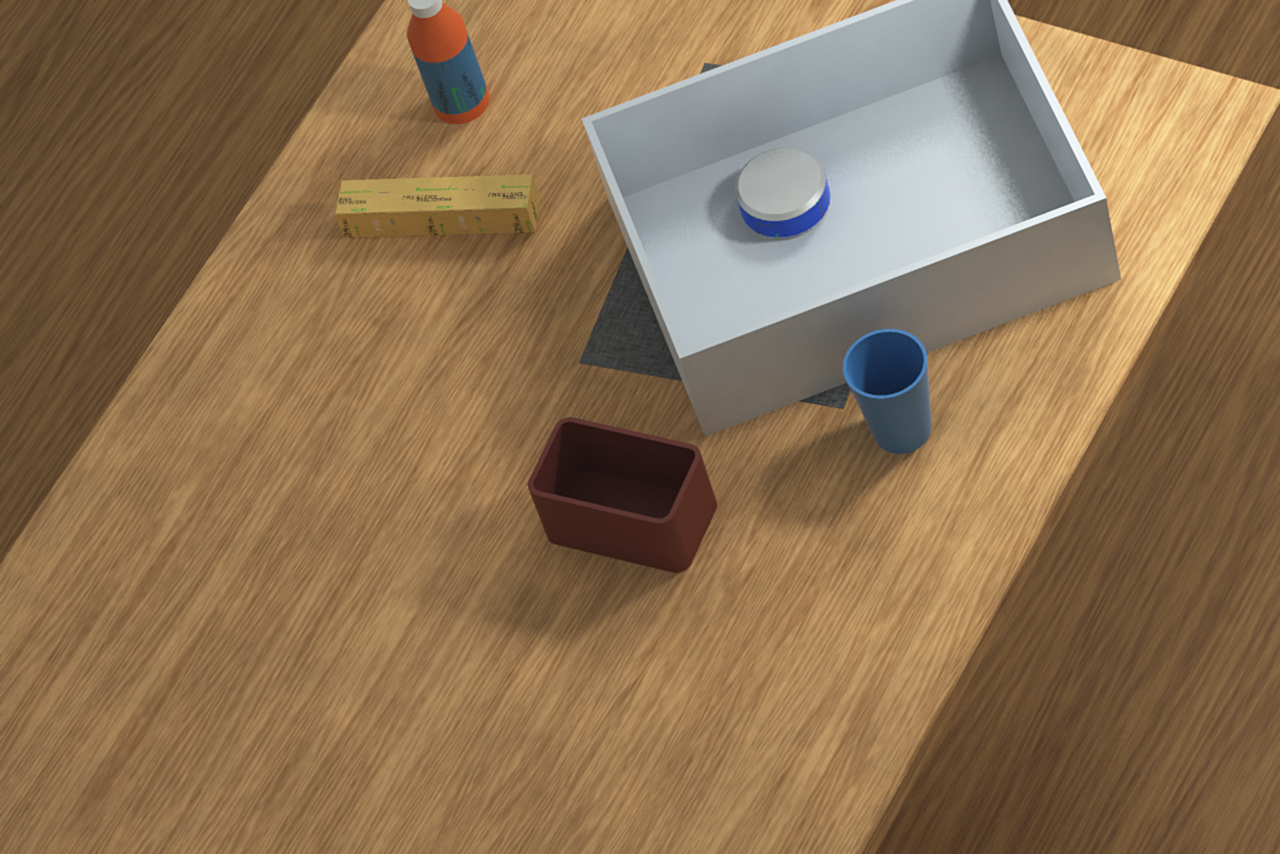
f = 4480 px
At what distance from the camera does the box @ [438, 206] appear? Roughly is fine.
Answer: 4.2 m.
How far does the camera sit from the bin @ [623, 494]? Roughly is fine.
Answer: 4.0 m.
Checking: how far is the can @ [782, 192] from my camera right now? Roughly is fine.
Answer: 4.1 m.
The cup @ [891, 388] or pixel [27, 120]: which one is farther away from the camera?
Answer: Pixel [27, 120].
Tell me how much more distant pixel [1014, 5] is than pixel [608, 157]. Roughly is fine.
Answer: 1.0 m.
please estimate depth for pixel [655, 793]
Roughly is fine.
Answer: 3.8 m.
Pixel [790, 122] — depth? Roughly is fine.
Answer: 4.2 m.
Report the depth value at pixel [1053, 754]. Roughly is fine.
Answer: 4.6 m.
